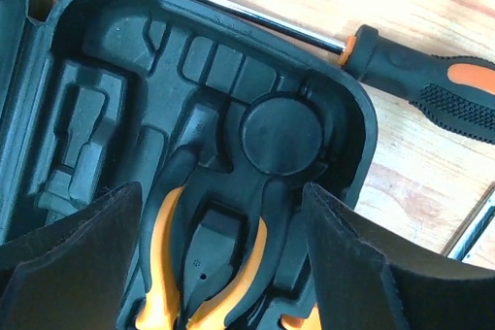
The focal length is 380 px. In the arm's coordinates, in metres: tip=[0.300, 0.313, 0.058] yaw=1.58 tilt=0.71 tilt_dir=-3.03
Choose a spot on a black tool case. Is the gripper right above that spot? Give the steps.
Black tool case: pixel (68, 101)
Spot straight below the gripper: (228, 175)
Offset right in the image ~ -0.070 m
Offset up in the image ~ 0.035 m
Image right, in the arm's axes = (cos(yaw), sin(yaw)) = (cos(1.58), sin(1.58)) = (-0.009, 1.000)
Image up, in the arm's axes = (-sin(yaw), cos(yaw)) = (-1.000, -0.009)
Move = offset right * image right + offset up * image up = -0.070 * (-0.009, 1.000) + 0.035 * (-1.000, -0.009) = (-0.034, -0.070) m
Target = tip + move = (0.300, 0.313) + (-0.034, -0.070) = (0.266, 0.243) m
Distance to move = sqrt((-0.034)**2 + (-0.070)**2) = 0.078 m
Lined up (within 0.02 m)? 0.078 >= 0.02, so no
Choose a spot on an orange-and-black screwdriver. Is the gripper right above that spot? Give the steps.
Orange-and-black screwdriver: pixel (471, 96)
Spot straight below the gripper: (228, 175)
Offset right in the image ~ 0.096 m
Offset up in the image ~ 0.038 m
Image right, in the arm's axes = (cos(yaw), sin(yaw)) = (cos(1.58), sin(1.58)) = (-0.009, 1.000)
Image up, in the arm's axes = (-sin(yaw), cos(yaw)) = (-1.000, -0.009)
Move = offset right * image right + offset up * image up = 0.096 * (-0.009, 1.000) + 0.038 * (-1.000, -0.009) = (-0.039, 0.096) m
Target = tip + move = (0.300, 0.313) + (-0.039, 0.096) = (0.261, 0.409) m
Distance to move = sqrt((-0.039)**2 + 0.096**2) = 0.104 m
Lined up (within 0.02 m)? 0.104 >= 0.02, so no
